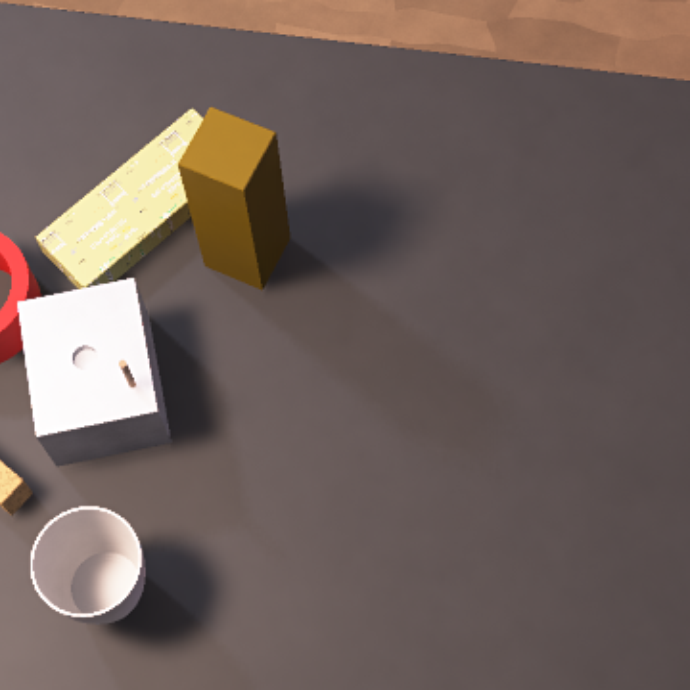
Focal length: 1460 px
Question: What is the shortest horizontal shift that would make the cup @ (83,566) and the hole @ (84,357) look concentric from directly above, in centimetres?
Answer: 15.5

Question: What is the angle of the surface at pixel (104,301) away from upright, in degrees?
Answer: 90

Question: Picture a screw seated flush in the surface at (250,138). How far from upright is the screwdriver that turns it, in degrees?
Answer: 0

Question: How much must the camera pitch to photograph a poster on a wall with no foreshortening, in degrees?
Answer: 68

